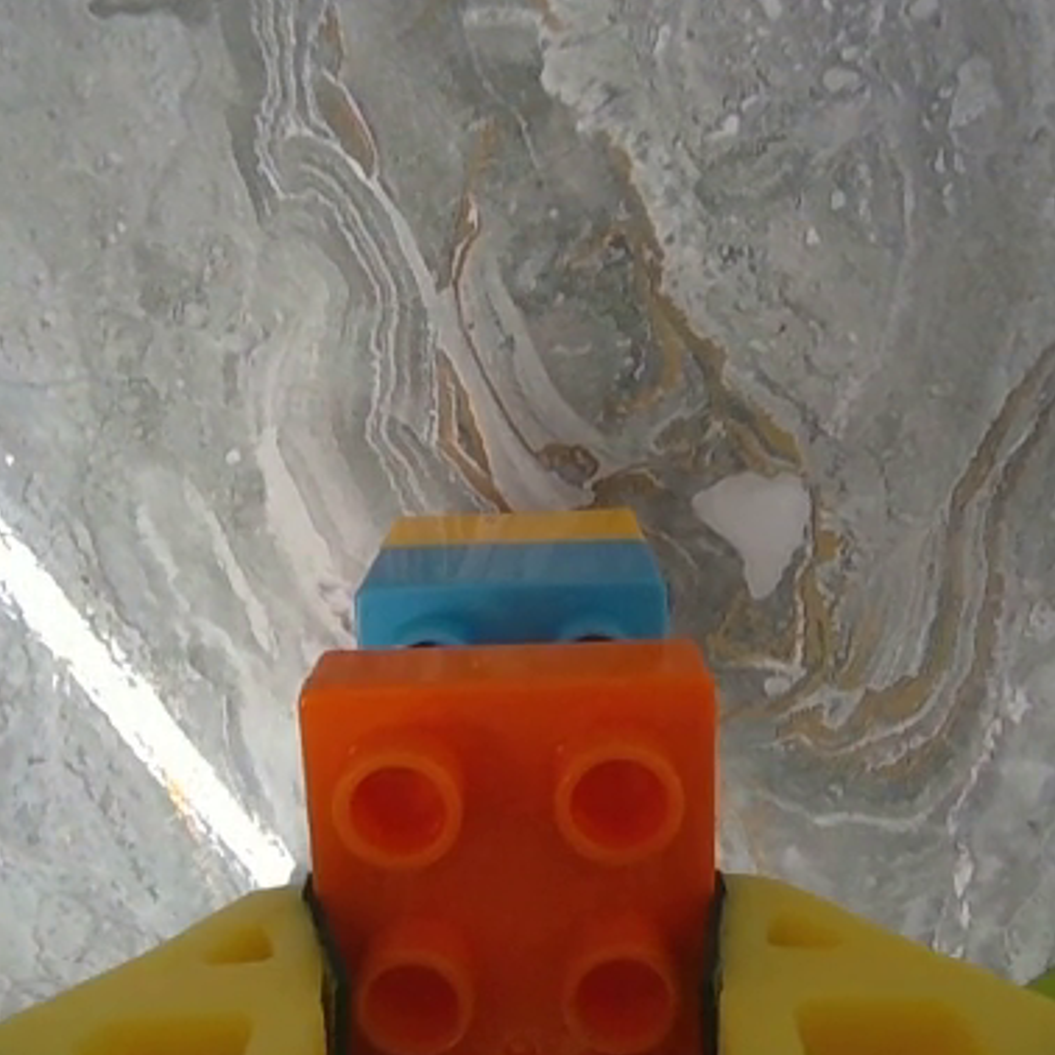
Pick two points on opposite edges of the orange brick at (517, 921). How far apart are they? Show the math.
Actual size ≈ 2.9 cm
Endpoints: (327, 921), (704, 921)
Apparent size = 704 − 327 = 377 px
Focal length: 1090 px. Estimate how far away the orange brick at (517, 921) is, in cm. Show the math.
Depth = focal length × actual size / apparent size = 1090 × 2.9 / 377 = 8.4 cm
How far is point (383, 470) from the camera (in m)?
0.185
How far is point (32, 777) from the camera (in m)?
0.197
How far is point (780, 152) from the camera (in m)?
0.173
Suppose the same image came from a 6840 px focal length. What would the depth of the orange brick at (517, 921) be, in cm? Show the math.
Depth = focal length × actual size / apparent size = 6840 × 2.9 / 377 = 52.6 cm
